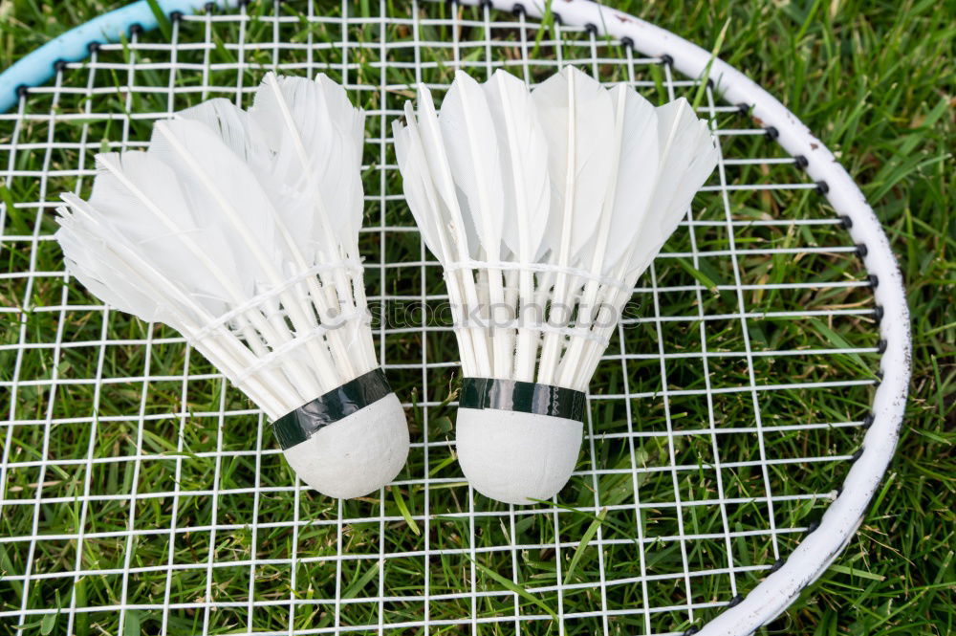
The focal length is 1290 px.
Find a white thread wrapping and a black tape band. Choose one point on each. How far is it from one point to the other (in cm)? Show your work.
White thread wrapping: at (536, 270), depth ≈ 25.9 cm
Black tape band: at (522, 398), depth ≈ 26.0 cm
Gap in the image plane ≈ 2.6 cm
Depth gap = 26.0 - 25.9 = 0.1 cm
Straight-line distance = √(gap in the image plane² + depth gap²) = √(2.6² + 0.1²) = 2.6 cm
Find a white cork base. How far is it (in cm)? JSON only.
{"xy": [355, 451], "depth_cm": 26.1}
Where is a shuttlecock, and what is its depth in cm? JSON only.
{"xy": [542, 247], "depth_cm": 26.5}
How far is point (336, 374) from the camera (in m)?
0.262
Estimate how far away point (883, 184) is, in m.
0.326
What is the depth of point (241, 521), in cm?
29.7
